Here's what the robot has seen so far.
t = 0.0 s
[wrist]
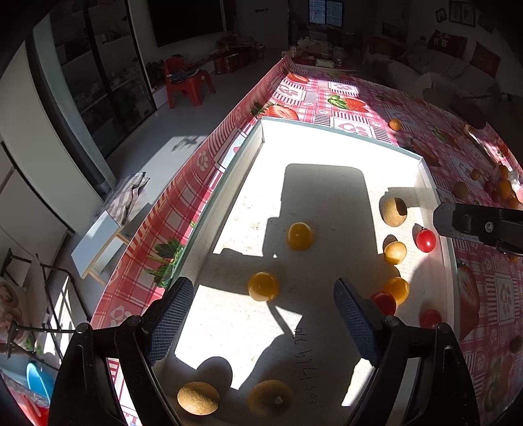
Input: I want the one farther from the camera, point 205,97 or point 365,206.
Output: point 205,97
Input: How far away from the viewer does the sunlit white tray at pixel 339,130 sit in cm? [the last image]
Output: 20.1
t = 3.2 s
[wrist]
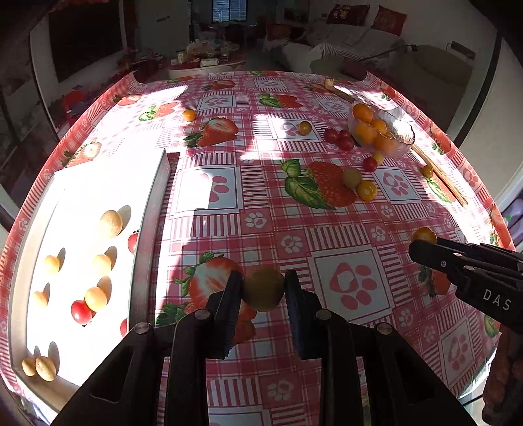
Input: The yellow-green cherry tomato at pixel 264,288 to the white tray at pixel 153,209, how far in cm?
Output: 13.0
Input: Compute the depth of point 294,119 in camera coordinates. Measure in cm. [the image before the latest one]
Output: 28.4
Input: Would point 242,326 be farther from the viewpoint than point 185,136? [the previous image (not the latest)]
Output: No
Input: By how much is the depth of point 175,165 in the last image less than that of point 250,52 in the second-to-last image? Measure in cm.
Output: 230.4
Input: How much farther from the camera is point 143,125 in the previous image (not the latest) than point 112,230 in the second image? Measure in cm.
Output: 134.0
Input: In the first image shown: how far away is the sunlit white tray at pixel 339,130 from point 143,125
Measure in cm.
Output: 196.4
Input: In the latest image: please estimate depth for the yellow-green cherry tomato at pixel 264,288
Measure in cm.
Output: 10.7
